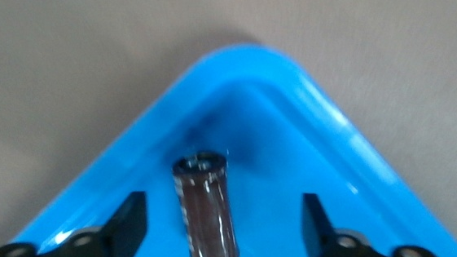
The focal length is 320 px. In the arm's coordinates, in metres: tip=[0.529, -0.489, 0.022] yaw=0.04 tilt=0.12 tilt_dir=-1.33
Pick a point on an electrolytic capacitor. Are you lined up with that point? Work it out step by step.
Electrolytic capacitor: pixel (204, 214)
Where the gripper would land: (223, 214)
Error right in the image ≈ -0.009 m
Error up in the image ≈ 0.003 m
Image right, in the arm's axes = (cos(yaw), sin(yaw)) = (cos(0.04), sin(0.04)) = (0.999, 0.040)
Image up, in the arm's axes = (-sin(yaw), cos(yaw)) = (-0.040, 0.999)
Move = error right × image right + error up × image up = -0.009 × (0.999, 0.040) + 0.003 × (-0.040, 0.999) = (-0.009, 0.003) m
Target = tip + move = (0.529, -0.489) + (-0.009, 0.003) = (0.520, -0.486) m
Distance to move = √((-0.009)² + 0.003²) = 0.009 m
Lined up (within 0.02 m)? 0.009 < 0.02, so yes
